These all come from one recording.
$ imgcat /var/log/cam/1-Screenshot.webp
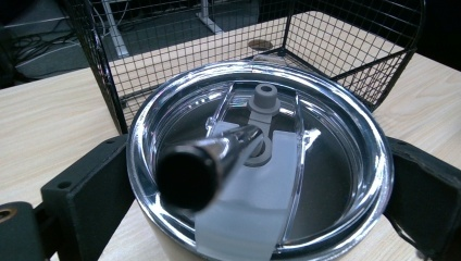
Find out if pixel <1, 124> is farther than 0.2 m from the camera yes
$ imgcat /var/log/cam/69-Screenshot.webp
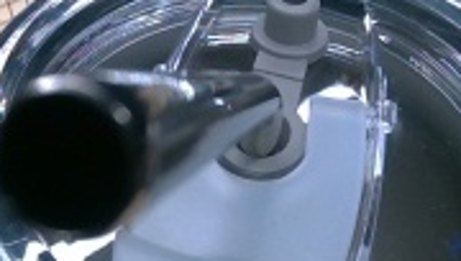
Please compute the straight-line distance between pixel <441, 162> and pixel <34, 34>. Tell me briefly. Just about 0.072 m.
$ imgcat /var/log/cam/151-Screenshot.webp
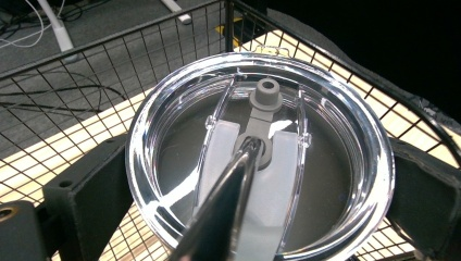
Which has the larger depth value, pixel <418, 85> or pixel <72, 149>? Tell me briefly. Pixel <418, 85> is further away.
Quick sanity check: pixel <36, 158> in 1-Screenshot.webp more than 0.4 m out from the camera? no
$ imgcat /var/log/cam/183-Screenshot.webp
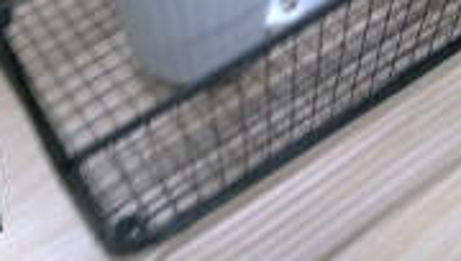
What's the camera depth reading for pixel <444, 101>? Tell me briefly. I'd say 0.303 m.
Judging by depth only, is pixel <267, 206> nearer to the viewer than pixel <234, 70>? no
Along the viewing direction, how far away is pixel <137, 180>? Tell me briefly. About 0.283 m from the camera.
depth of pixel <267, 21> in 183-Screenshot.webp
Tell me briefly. Close to 0.282 m.
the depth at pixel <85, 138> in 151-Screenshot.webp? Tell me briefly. Roughly 0.298 m.
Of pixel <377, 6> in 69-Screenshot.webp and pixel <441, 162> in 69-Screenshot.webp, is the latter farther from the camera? no
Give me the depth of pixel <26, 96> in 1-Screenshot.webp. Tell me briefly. Estimated at 0.344 m.
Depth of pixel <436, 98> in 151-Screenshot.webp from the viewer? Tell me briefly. About 1.154 m.
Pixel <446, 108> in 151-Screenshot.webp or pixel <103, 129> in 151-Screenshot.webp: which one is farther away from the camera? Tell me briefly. That would be pixel <446, 108> in 151-Screenshot.webp.
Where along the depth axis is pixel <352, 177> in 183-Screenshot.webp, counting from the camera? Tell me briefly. The camera is 0.281 m from pixel <352, 177> in 183-Screenshot.webp.
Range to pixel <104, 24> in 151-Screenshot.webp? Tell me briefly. 1.582 m.
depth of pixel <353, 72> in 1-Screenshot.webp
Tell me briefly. It's 0.224 m away.
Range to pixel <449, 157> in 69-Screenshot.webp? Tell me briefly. Its depth is about 0.093 m.
